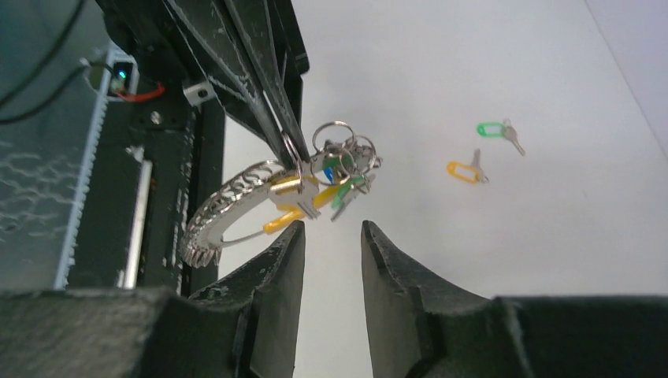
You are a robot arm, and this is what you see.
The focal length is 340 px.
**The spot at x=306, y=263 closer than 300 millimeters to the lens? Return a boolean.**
False

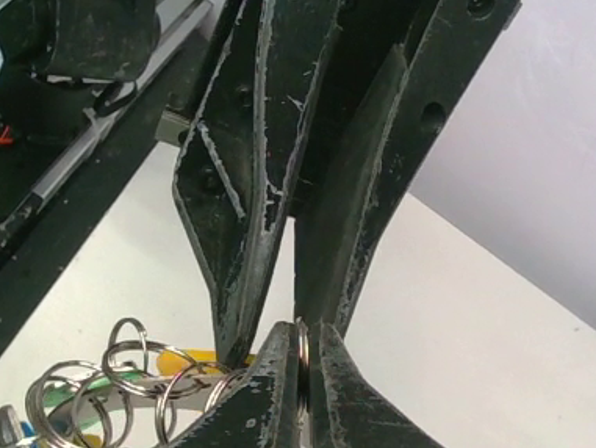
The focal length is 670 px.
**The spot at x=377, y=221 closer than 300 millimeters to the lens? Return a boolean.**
True

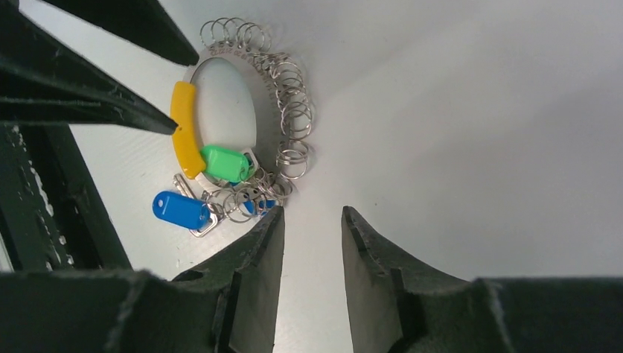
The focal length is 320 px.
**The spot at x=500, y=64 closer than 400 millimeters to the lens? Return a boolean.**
True

